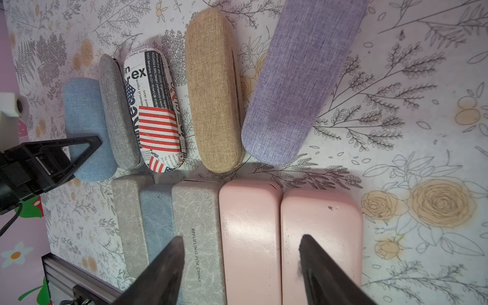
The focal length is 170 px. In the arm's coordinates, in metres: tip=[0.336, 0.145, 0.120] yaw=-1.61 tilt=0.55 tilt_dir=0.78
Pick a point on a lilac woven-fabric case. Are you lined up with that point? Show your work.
Lilac woven-fabric case: pixel (303, 79)
Spot straight below the gripper: (277, 195)
Gap right in the image ≈ 0.021 m
Gap up in the image ≈ 0.103 m
Image right, in the arm's axes = (cos(yaw), sin(yaw)) = (cos(-1.61), sin(-1.61)) = (-0.039, -0.999)
Image up, in the arm's axes = (-sin(yaw), cos(yaw)) = (0.999, -0.039)
Move = gap right * image right + gap up * image up = 0.021 * (-0.039, -0.999) + 0.103 * (0.999, -0.039) = (0.102, -0.025) m
Target = tip + move = (0.336, 0.145) + (0.102, -0.025) = (0.438, 0.120) m
Distance to move = sqrt(0.102^2 + (-0.025)^2) = 0.105 m
Lined up (within 0.02 m)? 0.105 >= 0.02, so no
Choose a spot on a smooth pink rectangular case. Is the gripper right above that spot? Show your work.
Smooth pink rectangular case: pixel (251, 224)
Spot straight below the gripper: (277, 195)
Gap right in the image ≈ -0.027 m
Gap up in the image ≈ -0.033 m
Image right, in the arm's axes = (cos(yaw), sin(yaw)) = (cos(-1.61), sin(-1.61)) = (-0.039, -0.999)
Image up, in the arm's axes = (-sin(yaw), cos(yaw)) = (0.999, -0.039)
Move = gap right * image right + gap up * image up = -0.027 * (-0.039, -0.999) + (-0.033) * (0.999, -0.039) = (-0.032, 0.028) m
Target = tip + move = (0.336, 0.145) + (-0.032, 0.028) = (0.304, 0.173) m
Distance to move = sqrt((-0.032)^2 + 0.028^2) = 0.043 m
Lined up (within 0.02 m)? 0.043 >= 0.02, so no
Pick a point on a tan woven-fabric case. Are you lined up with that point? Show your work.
Tan woven-fabric case: pixel (213, 92)
Spot straight below the gripper: (277, 195)
Gap right in the image ≈ -0.067 m
Gap up in the image ≈ 0.098 m
Image right, in the arm's axes = (cos(yaw), sin(yaw)) = (cos(-1.61), sin(-1.61)) = (-0.039, -0.999)
Image up, in the arm's axes = (-sin(yaw), cos(yaw)) = (0.999, -0.039)
Move = gap right * image right + gap up * image up = -0.067 * (-0.039, -0.999) + 0.098 * (0.999, -0.039) = (0.101, 0.063) m
Target = tip + move = (0.336, 0.145) + (0.101, 0.063) = (0.437, 0.208) m
Distance to move = sqrt(0.101^2 + 0.063^2) = 0.119 m
Lined up (within 0.02 m)? 0.119 >= 0.02, so no
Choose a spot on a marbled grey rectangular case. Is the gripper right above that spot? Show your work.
Marbled grey rectangular case: pixel (198, 211)
Spot straight below the gripper: (277, 195)
Gap right in the image ≈ -0.093 m
Gap up in the image ≈ -0.031 m
Image right, in the arm's axes = (cos(yaw), sin(yaw)) = (cos(-1.61), sin(-1.61)) = (-0.039, -0.999)
Image up, in the arm's axes = (-sin(yaw), cos(yaw)) = (0.999, -0.039)
Move = gap right * image right + gap up * image up = -0.093 * (-0.039, -0.999) + (-0.031) * (0.999, -0.039) = (-0.027, 0.094) m
Target = tip + move = (0.336, 0.145) + (-0.027, 0.094) = (0.309, 0.239) m
Distance to move = sqrt((-0.027)^2 + 0.094^2) = 0.098 m
Lined up (within 0.02 m)? 0.098 >= 0.02, so no
